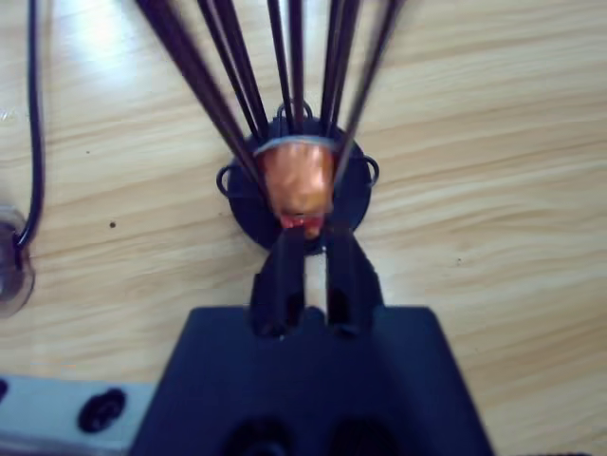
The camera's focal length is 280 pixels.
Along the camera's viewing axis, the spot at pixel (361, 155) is 22 cm out.
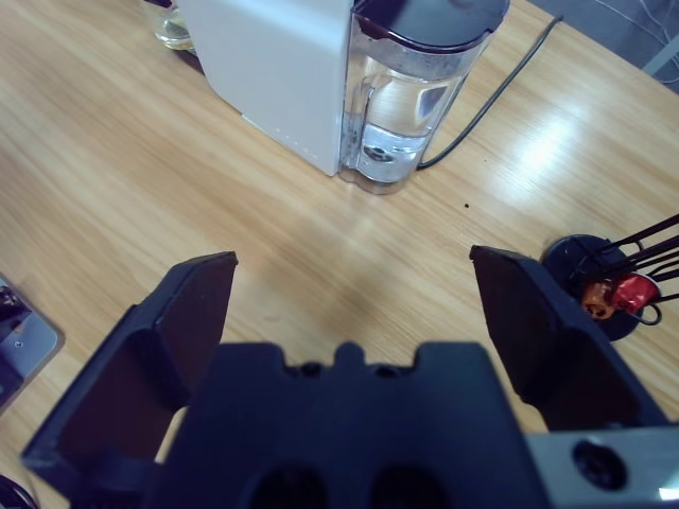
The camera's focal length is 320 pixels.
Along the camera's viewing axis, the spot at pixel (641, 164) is 37 cm out.
